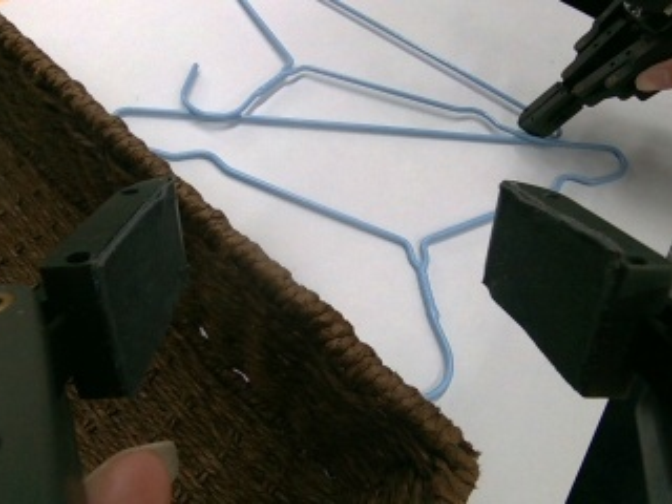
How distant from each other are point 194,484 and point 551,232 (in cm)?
18.2

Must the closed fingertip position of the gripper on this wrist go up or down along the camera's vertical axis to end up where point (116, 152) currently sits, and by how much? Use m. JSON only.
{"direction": "up", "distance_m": 0.029}

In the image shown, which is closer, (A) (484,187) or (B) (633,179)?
(A) (484,187)

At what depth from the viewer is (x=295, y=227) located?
0.284m

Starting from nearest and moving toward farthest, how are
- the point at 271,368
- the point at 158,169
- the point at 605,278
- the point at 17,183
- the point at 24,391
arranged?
the point at 24,391
the point at 605,278
the point at 158,169
the point at 271,368
the point at 17,183

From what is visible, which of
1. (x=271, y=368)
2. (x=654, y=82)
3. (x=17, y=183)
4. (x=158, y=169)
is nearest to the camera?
(x=158, y=169)

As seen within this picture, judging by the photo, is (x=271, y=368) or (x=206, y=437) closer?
(x=271, y=368)

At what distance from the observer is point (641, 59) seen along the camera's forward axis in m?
0.306

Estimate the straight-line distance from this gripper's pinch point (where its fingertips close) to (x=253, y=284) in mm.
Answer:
39

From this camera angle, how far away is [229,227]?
5.25 inches

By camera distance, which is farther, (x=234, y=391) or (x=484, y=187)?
(x=484, y=187)

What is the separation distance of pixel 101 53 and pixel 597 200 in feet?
1.276

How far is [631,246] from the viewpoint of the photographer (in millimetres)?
80

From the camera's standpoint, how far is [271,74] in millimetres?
354

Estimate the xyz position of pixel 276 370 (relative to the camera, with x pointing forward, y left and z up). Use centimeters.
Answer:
(16.9, 2.3, -4.4)

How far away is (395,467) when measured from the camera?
0.142 m

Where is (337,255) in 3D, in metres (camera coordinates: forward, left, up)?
(0.280, 0.000, -0.002)

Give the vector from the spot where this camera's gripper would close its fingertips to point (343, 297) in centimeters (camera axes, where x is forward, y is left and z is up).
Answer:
(15.8, -0.5, -3.1)

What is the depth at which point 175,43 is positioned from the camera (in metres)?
0.349

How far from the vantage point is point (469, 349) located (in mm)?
267

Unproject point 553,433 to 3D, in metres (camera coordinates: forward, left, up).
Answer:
(0.250, -0.116, -0.098)

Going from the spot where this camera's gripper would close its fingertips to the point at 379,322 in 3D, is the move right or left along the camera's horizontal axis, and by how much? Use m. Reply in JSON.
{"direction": "right", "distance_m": 0.025}

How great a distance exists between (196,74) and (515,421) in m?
0.314

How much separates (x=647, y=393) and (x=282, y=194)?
24.0 cm

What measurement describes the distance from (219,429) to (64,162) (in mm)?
147

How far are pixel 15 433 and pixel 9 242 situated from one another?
0.234m

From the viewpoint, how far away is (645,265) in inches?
2.96
